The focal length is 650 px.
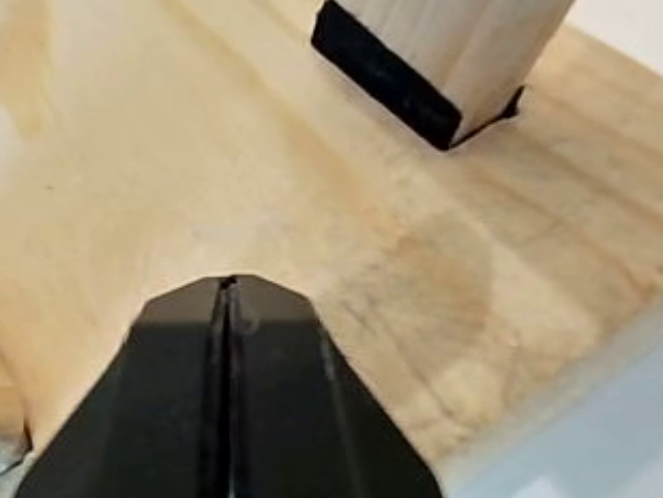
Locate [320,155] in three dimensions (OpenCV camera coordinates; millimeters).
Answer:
(-2, -17, 123)

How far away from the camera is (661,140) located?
11.9cm

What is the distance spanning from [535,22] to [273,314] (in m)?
0.064

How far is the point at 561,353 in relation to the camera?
0.100 m

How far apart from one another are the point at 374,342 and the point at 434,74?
47mm

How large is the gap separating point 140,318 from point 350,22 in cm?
7.4

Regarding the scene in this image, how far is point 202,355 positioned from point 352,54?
76 mm

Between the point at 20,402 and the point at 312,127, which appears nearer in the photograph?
the point at 20,402

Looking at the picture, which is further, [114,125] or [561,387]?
[114,125]

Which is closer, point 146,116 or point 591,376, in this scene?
point 591,376

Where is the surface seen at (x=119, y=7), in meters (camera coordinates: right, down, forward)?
(-0.052, -0.059, 0.153)

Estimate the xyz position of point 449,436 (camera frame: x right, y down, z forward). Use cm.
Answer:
(1.6, 2.6, 9.4)

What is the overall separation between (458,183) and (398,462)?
0.063 m

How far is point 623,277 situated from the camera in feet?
0.345

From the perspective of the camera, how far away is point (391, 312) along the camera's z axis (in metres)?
0.105

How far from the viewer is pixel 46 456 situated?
6.0 cm

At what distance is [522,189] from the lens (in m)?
0.115

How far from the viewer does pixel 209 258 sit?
4.49 inches

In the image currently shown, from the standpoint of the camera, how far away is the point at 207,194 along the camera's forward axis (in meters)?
0.122

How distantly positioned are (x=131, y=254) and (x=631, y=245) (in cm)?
8.2

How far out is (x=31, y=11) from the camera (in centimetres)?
15.6
